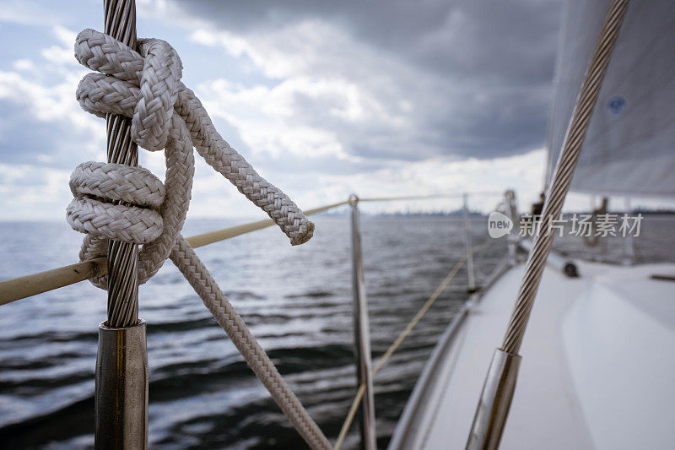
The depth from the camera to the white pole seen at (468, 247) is 271 cm.
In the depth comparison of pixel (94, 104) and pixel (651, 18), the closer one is pixel (94, 104).
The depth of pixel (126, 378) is 58 cm.
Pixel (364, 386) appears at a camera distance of 135 cm.
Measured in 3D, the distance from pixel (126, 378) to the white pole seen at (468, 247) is 238 cm.
